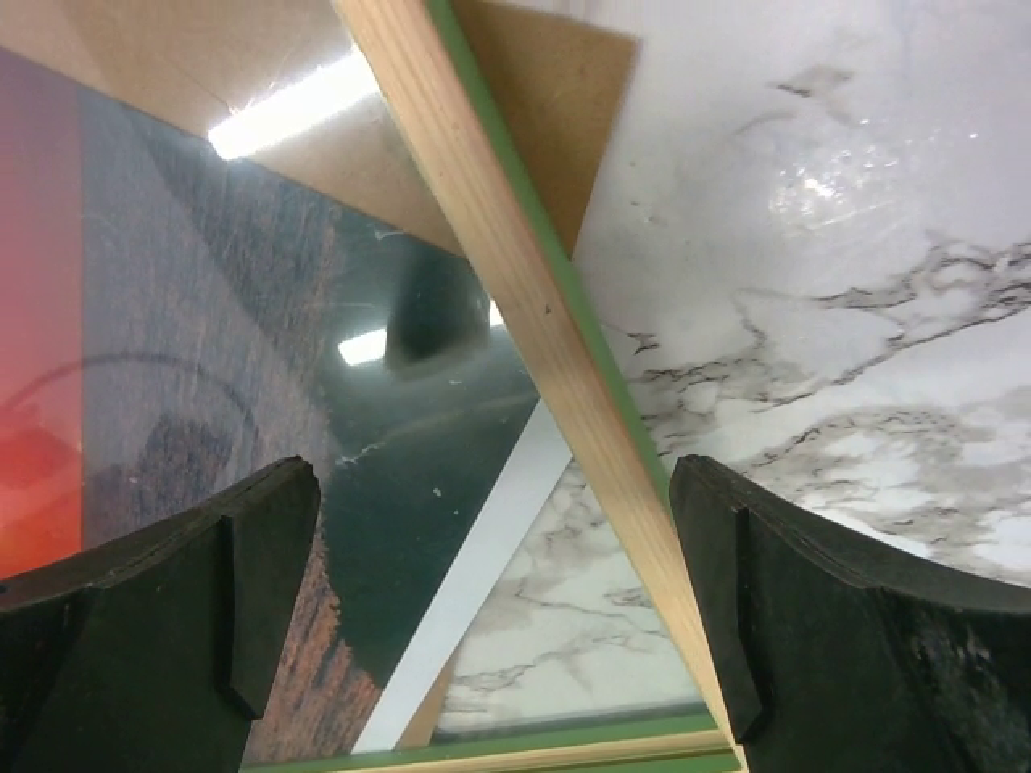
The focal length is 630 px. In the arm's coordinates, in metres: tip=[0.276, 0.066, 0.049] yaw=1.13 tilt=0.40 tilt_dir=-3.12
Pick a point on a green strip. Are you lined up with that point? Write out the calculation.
Green strip: at (617, 390)
Where the gripper would land: (519, 400)
Gap right in the picture: about 0.026 m
Gap up in the picture: about 0.012 m
Picture right, in the arm's axes = (cos(yaw), sin(yaw)) = (cos(1.13), sin(1.13)) = (0.427, 0.904)
Picture up, in the arm's axes = (-sin(yaw), cos(yaw)) = (-0.904, 0.427)
Move = gap right * picture right + gap up * picture up = 0.026 * (0.427, 0.904) + 0.012 * (-0.904, 0.427) = (0.000, 0.029) m
Target = tip + move = (0.276, 0.066) + (0.000, 0.029) = (0.276, 0.095) m
Length of the move = sqrt(0.000^2 + 0.029^2) = 0.029 m
Lined up (within 0.02 m)? 0.029 >= 0.02, so no
